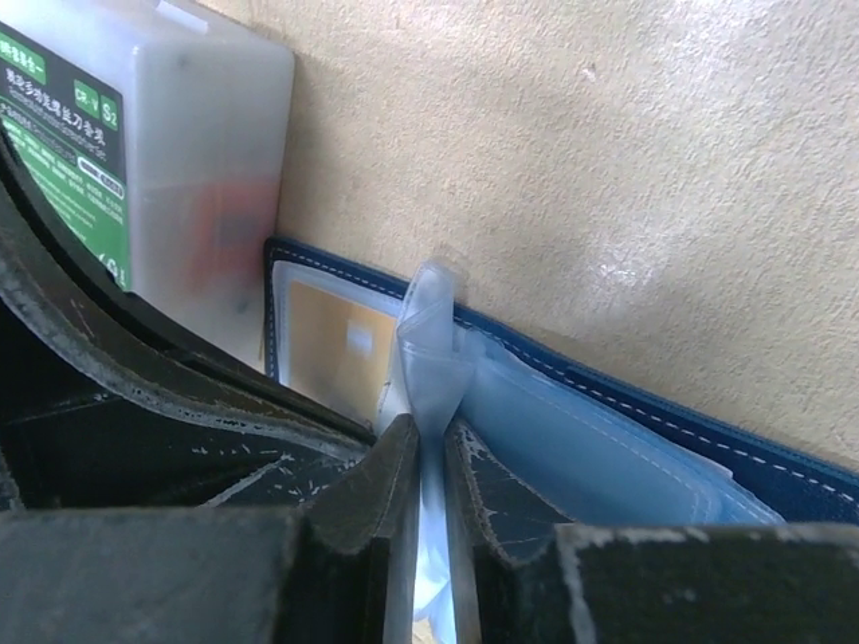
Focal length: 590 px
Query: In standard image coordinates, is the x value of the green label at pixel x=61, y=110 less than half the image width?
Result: yes
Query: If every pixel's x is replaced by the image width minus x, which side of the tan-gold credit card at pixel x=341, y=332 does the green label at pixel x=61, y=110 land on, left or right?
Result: right
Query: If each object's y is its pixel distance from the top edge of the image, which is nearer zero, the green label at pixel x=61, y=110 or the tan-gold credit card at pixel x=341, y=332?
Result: the green label
